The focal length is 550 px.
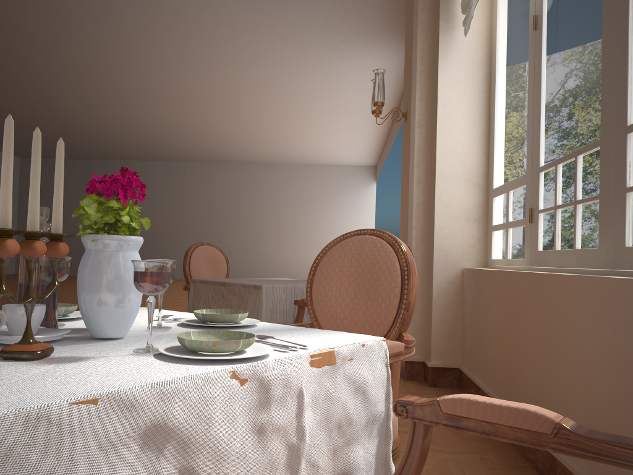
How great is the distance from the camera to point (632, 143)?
185cm

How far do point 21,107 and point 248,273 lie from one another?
8.51 m

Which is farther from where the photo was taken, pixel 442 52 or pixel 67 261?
pixel 442 52

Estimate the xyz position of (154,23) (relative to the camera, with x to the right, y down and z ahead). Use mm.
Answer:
(-2222, -3036, 7535)

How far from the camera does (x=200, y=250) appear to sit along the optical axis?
4.14 m

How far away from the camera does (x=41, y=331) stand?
0.91 meters

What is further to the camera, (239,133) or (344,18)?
(239,133)

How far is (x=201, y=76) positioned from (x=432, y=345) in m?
7.61

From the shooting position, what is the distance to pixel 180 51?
8.54m

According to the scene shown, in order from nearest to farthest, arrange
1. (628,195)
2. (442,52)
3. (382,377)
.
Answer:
(382,377) → (628,195) → (442,52)

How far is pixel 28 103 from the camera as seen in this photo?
38.9 feet

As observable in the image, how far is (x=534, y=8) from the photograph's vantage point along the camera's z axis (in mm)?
2851

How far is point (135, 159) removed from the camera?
1844cm

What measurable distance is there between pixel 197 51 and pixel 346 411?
27.9 ft

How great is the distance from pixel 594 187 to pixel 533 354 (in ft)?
2.36

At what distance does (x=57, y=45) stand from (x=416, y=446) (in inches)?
366

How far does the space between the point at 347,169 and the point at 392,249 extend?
1689 centimetres

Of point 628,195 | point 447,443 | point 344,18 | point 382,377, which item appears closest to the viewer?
point 382,377

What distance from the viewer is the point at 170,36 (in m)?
7.97

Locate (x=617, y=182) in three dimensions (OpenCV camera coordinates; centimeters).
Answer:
(106, -22, 193)

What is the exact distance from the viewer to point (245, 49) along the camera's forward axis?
27.6 ft

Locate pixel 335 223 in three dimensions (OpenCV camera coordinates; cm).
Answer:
(65, -69, 1830)

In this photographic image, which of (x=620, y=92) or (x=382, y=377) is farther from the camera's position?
(x=620, y=92)
